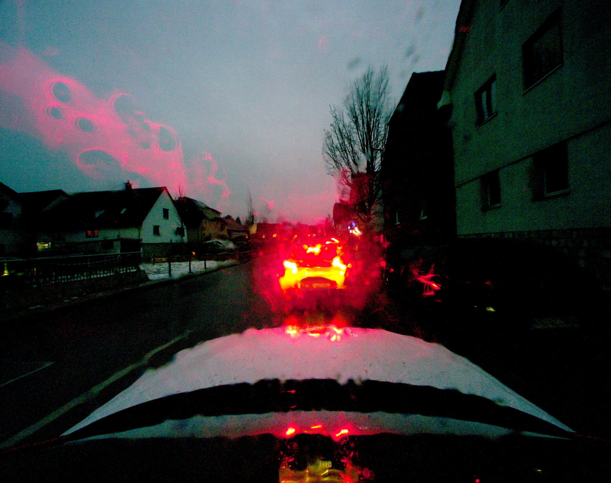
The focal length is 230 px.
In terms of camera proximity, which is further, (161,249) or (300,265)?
(161,249)

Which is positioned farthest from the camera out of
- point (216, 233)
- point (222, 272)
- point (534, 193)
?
point (216, 233)

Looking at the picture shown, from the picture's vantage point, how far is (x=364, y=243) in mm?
28262

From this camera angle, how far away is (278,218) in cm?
4524

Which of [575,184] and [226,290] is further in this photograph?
[226,290]

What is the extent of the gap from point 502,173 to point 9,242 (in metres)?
29.6

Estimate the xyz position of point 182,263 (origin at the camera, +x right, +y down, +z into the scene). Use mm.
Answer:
(-9347, 1678, 16757)

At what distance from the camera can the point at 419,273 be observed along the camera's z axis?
4030mm

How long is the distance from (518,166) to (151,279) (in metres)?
12.7

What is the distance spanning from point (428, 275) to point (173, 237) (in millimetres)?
36147

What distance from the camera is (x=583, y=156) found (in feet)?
15.3

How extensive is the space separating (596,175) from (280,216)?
42.4m

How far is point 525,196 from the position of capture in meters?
6.10

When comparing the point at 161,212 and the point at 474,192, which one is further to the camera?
the point at 161,212

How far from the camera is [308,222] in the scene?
614 centimetres

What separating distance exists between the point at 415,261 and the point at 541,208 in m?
4.10

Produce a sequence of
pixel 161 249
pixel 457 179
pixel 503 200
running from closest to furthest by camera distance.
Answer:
pixel 503 200 → pixel 457 179 → pixel 161 249

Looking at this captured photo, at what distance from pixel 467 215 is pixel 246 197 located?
69.0 feet

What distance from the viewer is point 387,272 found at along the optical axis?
572cm

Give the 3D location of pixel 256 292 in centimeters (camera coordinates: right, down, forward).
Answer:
(-162, 159, 700)

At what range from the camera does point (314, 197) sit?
237 inches

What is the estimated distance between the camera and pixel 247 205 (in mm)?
24819

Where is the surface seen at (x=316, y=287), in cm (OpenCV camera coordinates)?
(17, 121, 594)
